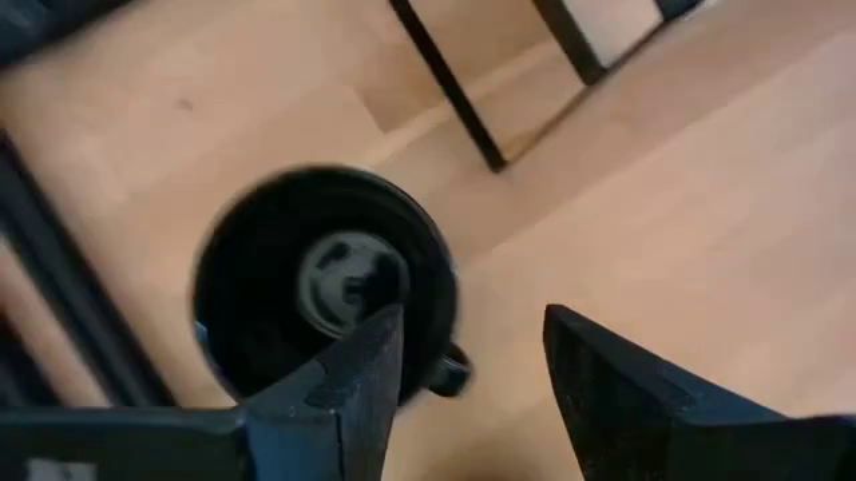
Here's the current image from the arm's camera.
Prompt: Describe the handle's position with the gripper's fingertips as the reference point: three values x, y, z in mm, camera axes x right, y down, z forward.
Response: (2, 55, 143)

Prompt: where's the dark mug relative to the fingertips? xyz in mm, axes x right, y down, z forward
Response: (-68, -15, 128)

